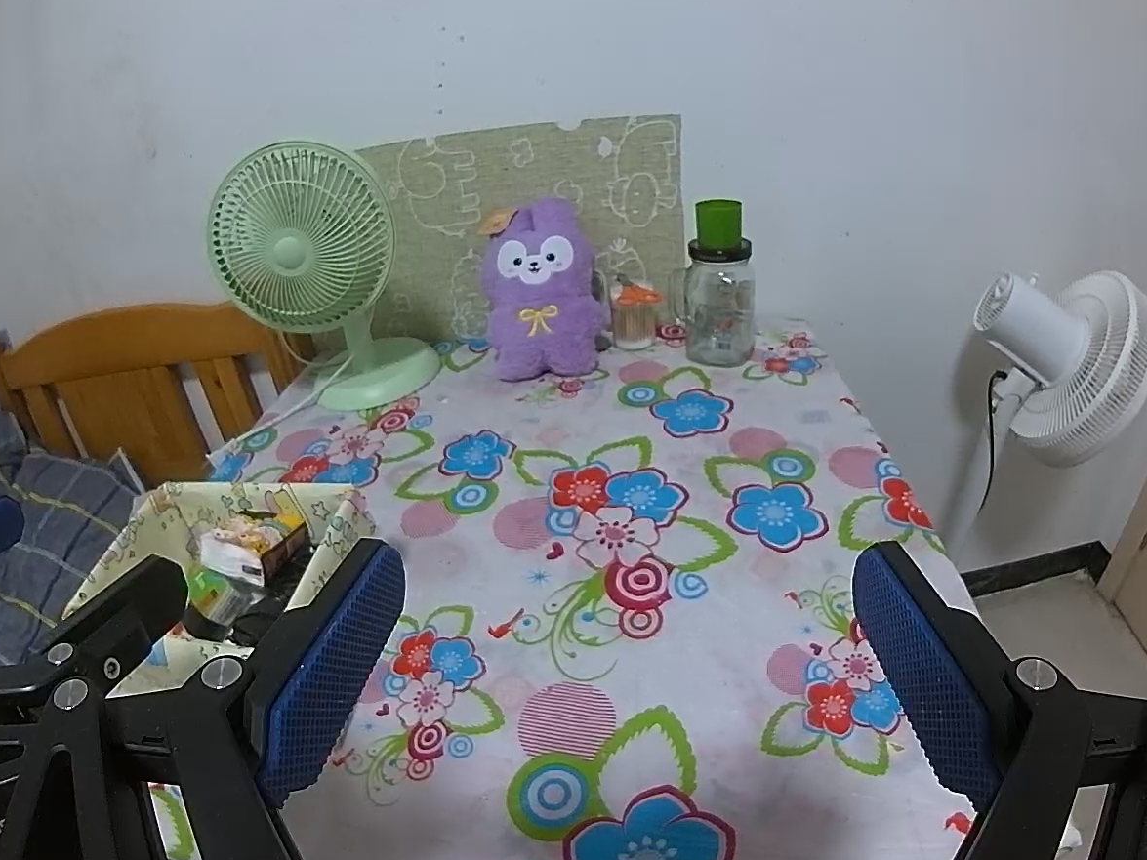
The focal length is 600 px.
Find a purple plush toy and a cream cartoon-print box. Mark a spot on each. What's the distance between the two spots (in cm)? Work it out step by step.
Purple plush toy: pixel (537, 290), depth ≈ 68.2 cm
Cream cartoon-print box: pixel (144, 524), depth ≈ 34.0 cm
Difference in the image plane ≈ 34.0 cm
Depth difference = 68.2 - 34.0 = 34.2 cm
Total distance = √(difference in the image plane² + depth difference²) = √(34.0² + 34.2²) = 48.2 cm
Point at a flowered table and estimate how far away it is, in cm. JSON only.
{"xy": [633, 593], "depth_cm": 40.5}
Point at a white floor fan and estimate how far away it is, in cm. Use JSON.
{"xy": [1072, 363], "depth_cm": 63.9}
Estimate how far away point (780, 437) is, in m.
0.562
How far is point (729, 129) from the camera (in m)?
0.710
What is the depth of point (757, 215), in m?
0.762
